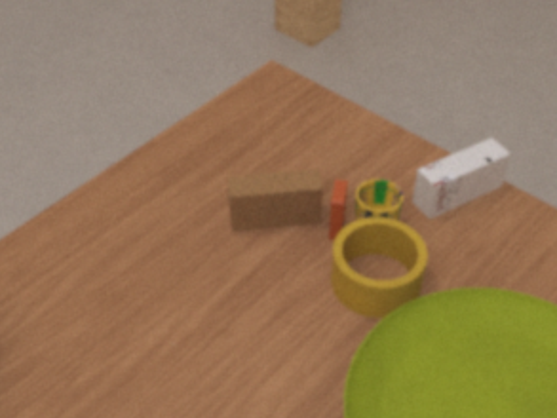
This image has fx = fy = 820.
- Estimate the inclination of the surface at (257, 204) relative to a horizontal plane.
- 89 deg.
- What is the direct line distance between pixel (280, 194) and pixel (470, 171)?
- 0.210 m.
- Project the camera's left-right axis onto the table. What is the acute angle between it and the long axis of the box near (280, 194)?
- 7 deg.
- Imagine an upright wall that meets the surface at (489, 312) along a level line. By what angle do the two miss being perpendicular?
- 28 deg.
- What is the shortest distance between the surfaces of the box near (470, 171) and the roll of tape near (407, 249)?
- 0.065 m.
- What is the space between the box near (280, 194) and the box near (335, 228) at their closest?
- 0.011 m.
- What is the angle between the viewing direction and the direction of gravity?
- 45 deg.
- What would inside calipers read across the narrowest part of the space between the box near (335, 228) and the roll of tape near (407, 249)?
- 0.018 m.
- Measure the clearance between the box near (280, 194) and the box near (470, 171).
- 0.108 m.
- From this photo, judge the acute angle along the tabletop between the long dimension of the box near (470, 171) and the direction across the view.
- 30 deg.
